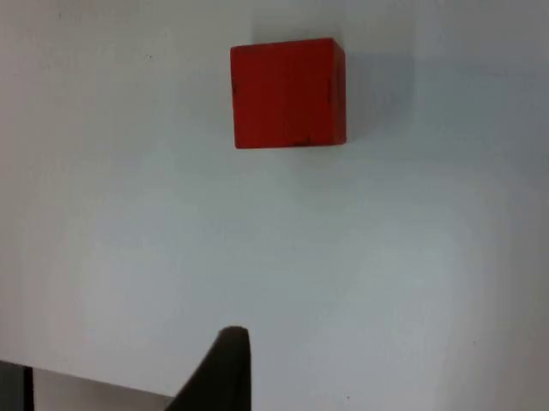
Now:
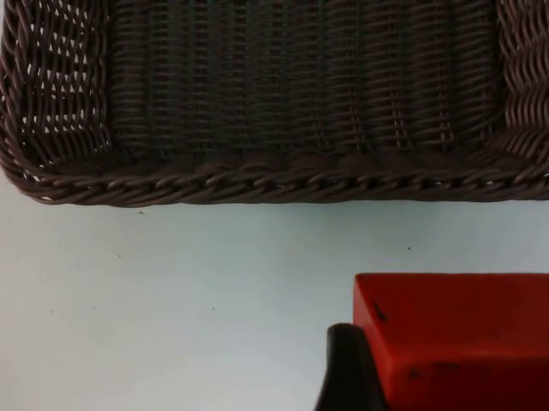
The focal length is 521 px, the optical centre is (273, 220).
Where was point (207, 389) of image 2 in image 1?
[158, 133]
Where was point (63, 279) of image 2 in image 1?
[21, 46]
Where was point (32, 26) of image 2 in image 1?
out of view
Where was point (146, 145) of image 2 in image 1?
out of view
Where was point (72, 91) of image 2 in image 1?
out of view
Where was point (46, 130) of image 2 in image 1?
out of view
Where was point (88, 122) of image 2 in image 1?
out of view
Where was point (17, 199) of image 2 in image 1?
out of view
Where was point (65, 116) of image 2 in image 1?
out of view
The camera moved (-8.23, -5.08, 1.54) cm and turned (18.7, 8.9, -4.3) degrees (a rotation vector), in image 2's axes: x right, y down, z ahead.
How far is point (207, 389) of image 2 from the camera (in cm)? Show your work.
Match in image 1: (158, 133)
Lens distortion: small
Corrected for the turn = (158, 133) rotated by (-18.7, -8.9, 4.3) degrees = (70, 293)
Parallax in x = 70 − 207 = -137 px
Pixels from centre = 70 − 273 = -203 px
Depth = (focal length × move right − pixels from centre × move ahead) ÷ parallax = (521 × (-8.23) − (-203) × 1.54) ÷ (-137) = (-4287.83 − (-312.62)) ÷ (-137) = -3975.21 ÷ (-137) = 29.0 cm
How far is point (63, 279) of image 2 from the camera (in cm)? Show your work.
Match in image 1: (21, 46)
Lens distortion: small
Corrected for the turn = (21, 46) rotated by (-18.7, -8.9, 4.3) degrees = (-60, 193)
Parallax in x = -60 − 63 = -123 px
Pixels from centre = -60 − 273 = -333 px
Depth = (focal length × move right − pixels from centre × move ahead) ÷ parallax = (521 × (-8.23) − (-333) × 1.54) ÷ (-123) = (-4287.83 − (-512.82)) ÷ (-123) = -3775.01 ÷ (-123) = 30.7 cm
